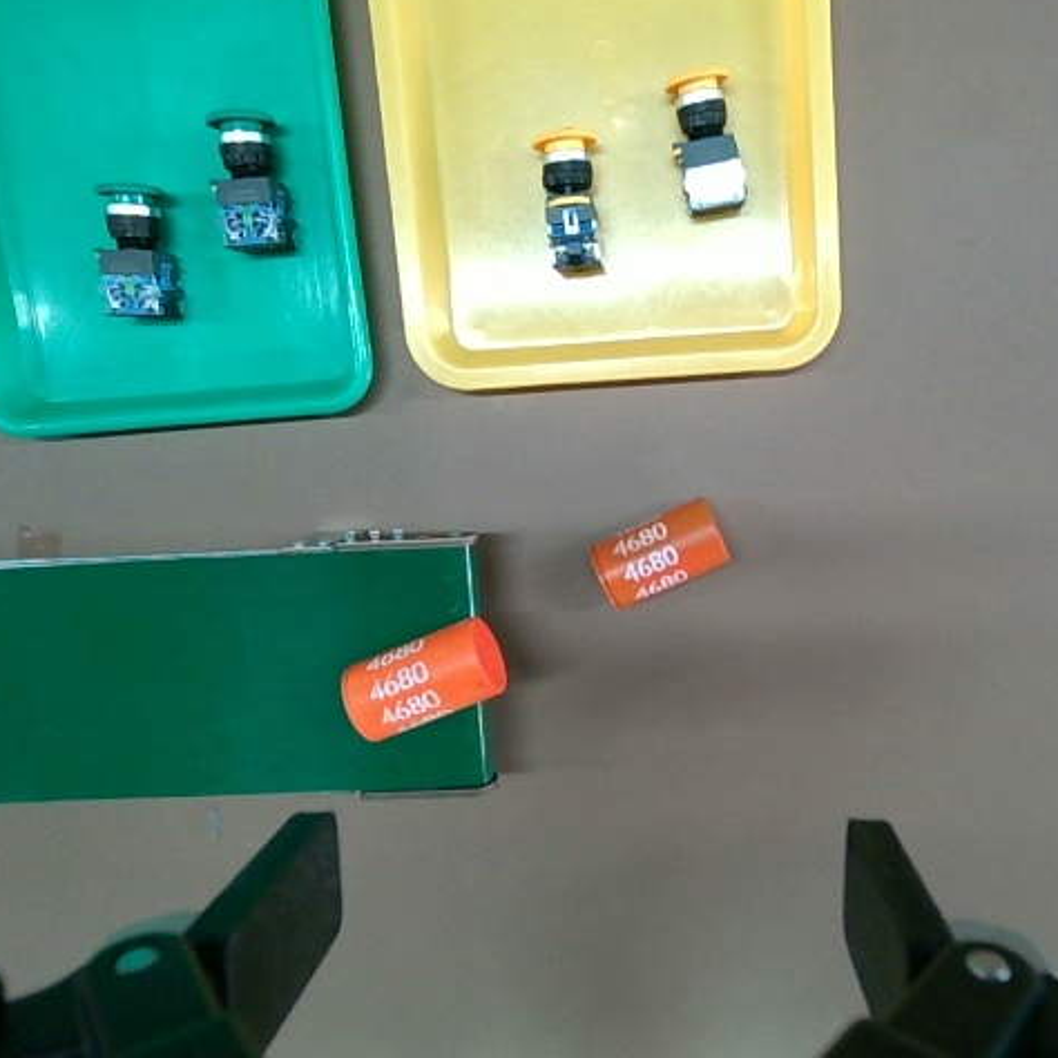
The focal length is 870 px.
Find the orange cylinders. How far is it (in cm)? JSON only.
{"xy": [425, 681], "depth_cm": 48.8}
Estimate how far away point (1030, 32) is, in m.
0.52
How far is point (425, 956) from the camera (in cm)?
62.3
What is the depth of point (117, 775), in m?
0.53
